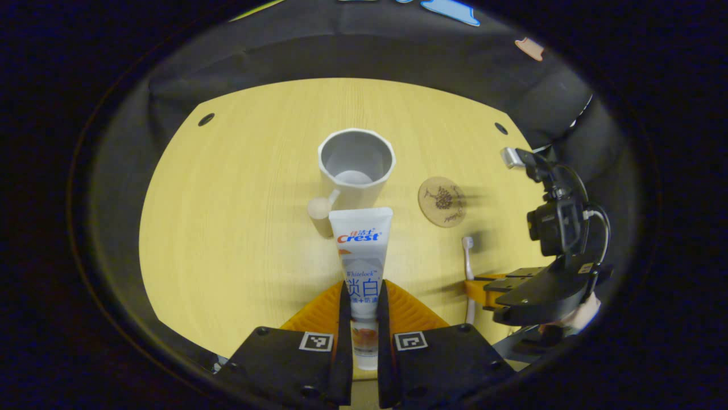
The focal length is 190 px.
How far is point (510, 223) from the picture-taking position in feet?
1.071

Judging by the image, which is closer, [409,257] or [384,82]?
[409,257]

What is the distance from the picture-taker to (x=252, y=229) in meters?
0.290

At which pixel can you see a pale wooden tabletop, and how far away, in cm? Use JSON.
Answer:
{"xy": [239, 199], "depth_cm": 30.8}

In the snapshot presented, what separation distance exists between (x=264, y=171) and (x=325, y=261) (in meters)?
0.246

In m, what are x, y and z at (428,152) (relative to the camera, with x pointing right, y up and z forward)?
(0.149, 0.140, 0.379)

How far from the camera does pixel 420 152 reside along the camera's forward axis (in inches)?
14.84

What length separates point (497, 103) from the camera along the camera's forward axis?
469 millimetres

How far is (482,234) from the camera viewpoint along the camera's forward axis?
1.042 ft

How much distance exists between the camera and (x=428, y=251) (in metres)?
0.302

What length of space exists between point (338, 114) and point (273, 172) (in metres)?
0.232

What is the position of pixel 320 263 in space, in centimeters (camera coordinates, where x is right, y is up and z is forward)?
(-7.2, -10.8, 28.0)

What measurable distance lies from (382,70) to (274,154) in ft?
1.528

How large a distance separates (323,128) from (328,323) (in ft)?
1.368

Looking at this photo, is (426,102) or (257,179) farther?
(426,102)

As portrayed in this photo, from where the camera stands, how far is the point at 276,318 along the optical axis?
0.768ft

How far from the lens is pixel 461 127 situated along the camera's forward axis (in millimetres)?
422

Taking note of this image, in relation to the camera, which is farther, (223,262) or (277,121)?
(277,121)
